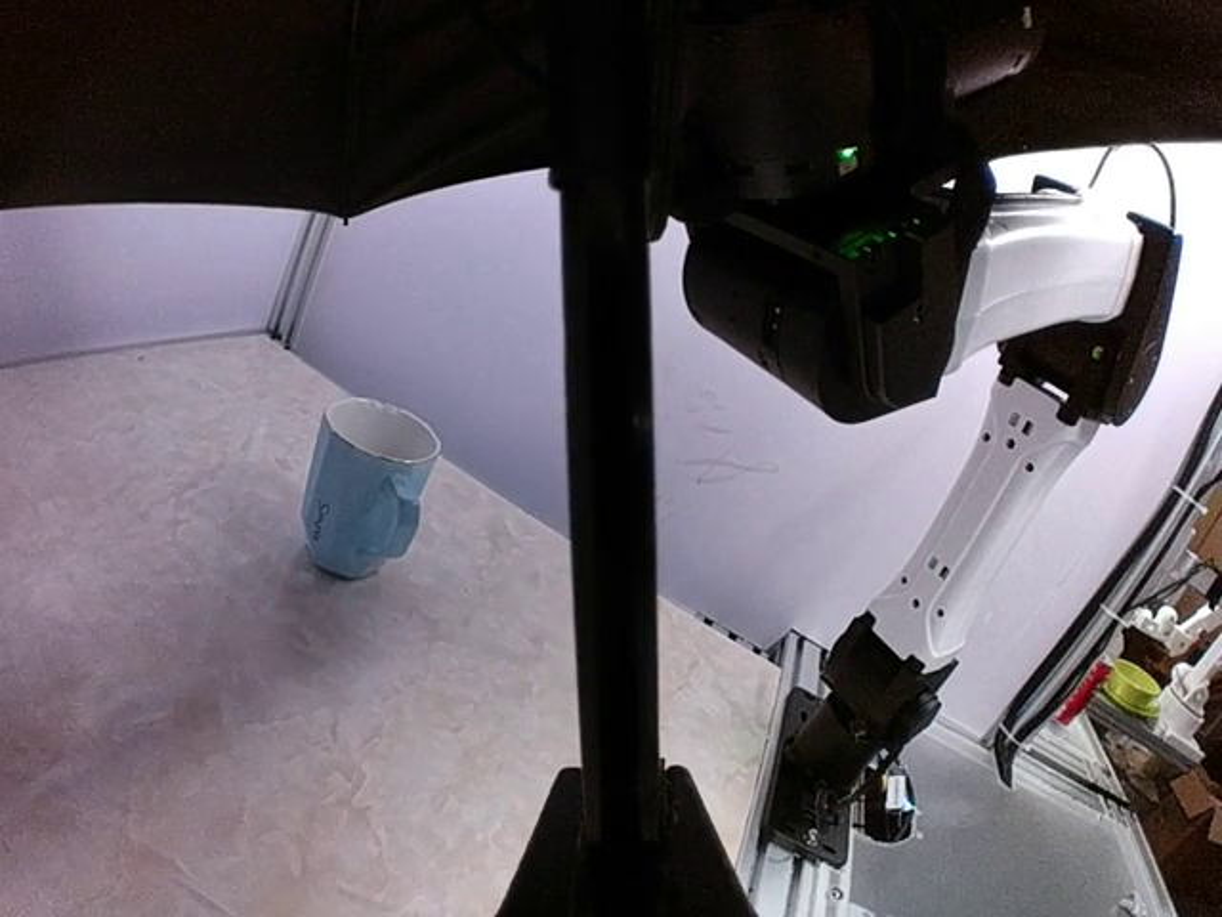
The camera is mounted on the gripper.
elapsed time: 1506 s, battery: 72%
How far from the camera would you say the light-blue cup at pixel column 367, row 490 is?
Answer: About 41.0 cm.
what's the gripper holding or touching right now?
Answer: a black pole, seemingly an umbrella's shaft
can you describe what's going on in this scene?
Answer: a light blue mug stands on a pale, mottled tabletop with plain light walls behind it. a white and black robot arm is mounted on the right, and a dark pole runs down the middle of the view under a black canopy. some clutter is visible beyond the table at the far right.
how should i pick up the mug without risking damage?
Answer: grip it gently by the handle or around the body and keep it upright, since it looks like it could chip or break.
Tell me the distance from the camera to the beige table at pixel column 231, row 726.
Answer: About 30.2 cm.
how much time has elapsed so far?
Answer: 1506 seconds have elapsed.
